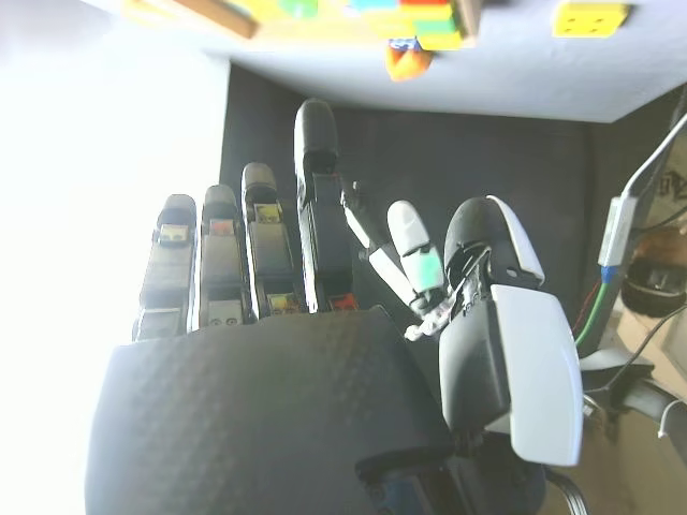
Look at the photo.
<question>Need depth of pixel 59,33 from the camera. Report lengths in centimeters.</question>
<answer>It's roughly 35.8 cm from the lens.</answer>
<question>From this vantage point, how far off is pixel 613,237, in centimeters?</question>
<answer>The depth is 27.3 cm.</answer>
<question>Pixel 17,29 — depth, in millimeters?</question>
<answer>Depth: 328 mm.</answer>
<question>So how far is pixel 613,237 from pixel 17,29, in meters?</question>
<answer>About 0.604 m.</answer>
